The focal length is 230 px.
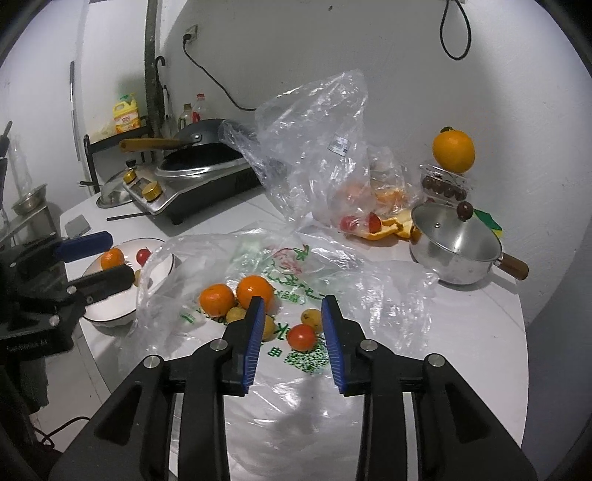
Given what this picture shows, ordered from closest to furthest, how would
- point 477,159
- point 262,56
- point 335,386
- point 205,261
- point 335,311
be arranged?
point 335,311, point 335,386, point 205,261, point 477,159, point 262,56

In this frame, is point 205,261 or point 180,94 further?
point 180,94

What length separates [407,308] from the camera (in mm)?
152

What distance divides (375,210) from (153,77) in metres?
1.256

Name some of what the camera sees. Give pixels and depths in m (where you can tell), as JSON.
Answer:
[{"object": "wok", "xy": [200, 167], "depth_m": 0.436}, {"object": "clear plastic bag", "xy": [296, 370]}, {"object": "steel lidded pot", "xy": [457, 244], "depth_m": 0.276}, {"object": "box", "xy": [445, 186], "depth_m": 0.394}, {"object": "small tomato", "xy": [143, 254]}, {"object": "white plate", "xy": [111, 315]}]

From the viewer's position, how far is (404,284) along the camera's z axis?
170 millimetres

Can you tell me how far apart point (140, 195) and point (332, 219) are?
39.5 cm

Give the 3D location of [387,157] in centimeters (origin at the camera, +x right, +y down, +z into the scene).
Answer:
(18.8, -16.9, 40.5)

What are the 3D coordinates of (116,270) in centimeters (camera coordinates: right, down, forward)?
(-11.4, 1.8, 11.4)

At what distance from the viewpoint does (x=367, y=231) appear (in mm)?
350

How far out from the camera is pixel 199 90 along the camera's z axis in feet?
2.491

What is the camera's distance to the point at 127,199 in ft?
1.842

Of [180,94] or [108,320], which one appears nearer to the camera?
[108,320]

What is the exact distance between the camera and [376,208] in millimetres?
374

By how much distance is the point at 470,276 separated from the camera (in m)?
0.242

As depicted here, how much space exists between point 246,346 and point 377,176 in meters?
0.401

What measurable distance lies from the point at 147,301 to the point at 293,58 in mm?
708

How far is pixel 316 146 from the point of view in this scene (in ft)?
1.140
